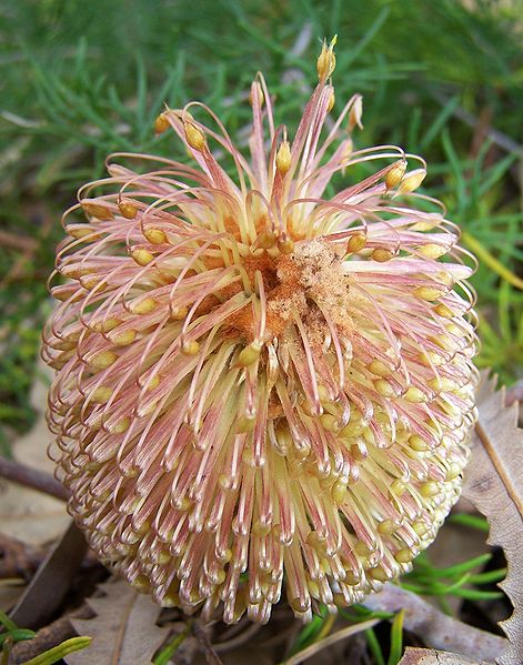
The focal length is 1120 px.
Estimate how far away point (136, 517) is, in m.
0.195
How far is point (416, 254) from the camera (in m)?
0.203
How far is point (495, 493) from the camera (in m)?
0.219
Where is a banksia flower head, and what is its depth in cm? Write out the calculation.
Pixel: (262, 363)
Opposite edges: (253, 616), (262, 79)
Span in the image = √((262 - 253)² + (616 - 79)²) = 537 px
Physical span ≈ 9.5 cm
Depth = focal length · physical span / span in the image = 1120 · 9.5 / 537 = 19.8 cm
